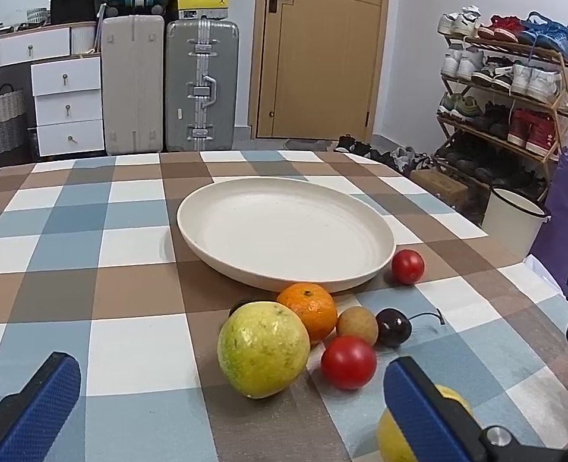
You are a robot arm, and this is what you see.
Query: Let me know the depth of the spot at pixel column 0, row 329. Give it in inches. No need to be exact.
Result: 7 inches
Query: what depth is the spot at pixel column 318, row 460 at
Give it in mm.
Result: 156 millimetres
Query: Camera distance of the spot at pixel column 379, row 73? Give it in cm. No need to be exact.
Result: 233 centimetres
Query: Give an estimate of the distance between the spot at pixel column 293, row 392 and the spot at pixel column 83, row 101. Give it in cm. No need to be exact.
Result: 169 centimetres
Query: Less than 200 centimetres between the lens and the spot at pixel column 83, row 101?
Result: yes
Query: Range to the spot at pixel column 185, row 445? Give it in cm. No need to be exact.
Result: 15 centimetres
